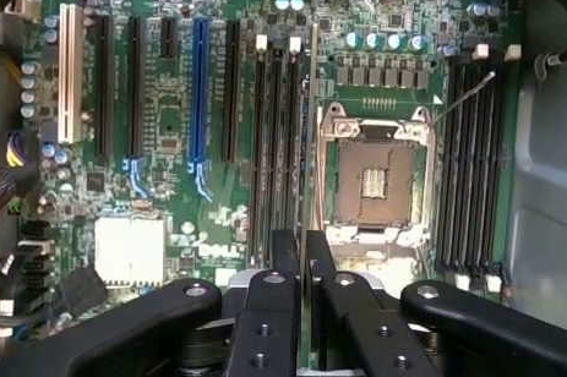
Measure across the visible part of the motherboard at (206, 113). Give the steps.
Physical span ~ 31.8 cm
Edges: (23, 118), (512, 107)
Span in pixels = sqrt((512 - 23)**2 + (118 - 107)**2) = 489 px
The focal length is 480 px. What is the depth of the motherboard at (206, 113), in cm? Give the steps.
Depth = focal length * physical span / span in pixels = 480 * 31.8 / 489 = 31.2 cm
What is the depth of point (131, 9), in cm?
30.9
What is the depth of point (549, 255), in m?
0.276
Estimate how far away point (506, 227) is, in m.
0.318
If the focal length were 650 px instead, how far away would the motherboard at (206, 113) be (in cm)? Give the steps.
Depth = focal length * physical span / span in pixels = 650 * 31.8 / 489 = 42.3 cm
